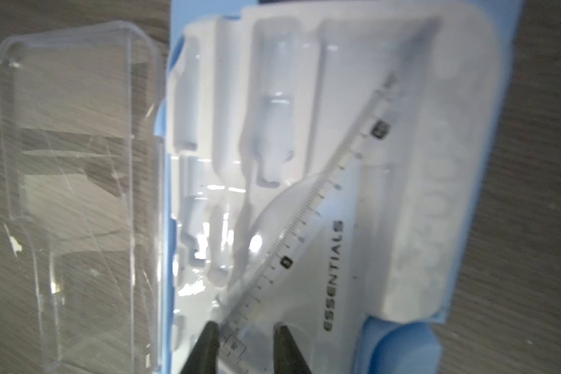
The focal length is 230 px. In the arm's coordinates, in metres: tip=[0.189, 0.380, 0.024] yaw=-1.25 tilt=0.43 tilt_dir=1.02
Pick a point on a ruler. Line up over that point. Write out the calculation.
Ruler: pixel (369, 130)
Going straight down, the gripper lands at: (254, 331)
Offset right in the image ≈ 0.037 m
Offset up in the image ≈ 0.074 m
Image right, in the arm's axes = (cos(yaw), sin(yaw)) = (cos(-1.25), sin(-1.25)) = (0.315, -0.949)
Image up, in the arm's axes = (-sin(yaw), cos(yaw)) = (0.949, 0.315)
Move = offset right · image right + offset up · image up = 0.037 · (0.315, -0.949) + 0.074 · (0.949, 0.315) = (0.082, -0.012) m
Target = tip + move = (0.189, 0.380) + (0.082, -0.012) = (0.271, 0.368) m
Length of the move = √(0.082² + (-0.012)²) = 0.083 m
Lined up to begin with (within 0.02 m)? 0.083 ≥ 0.02, so no
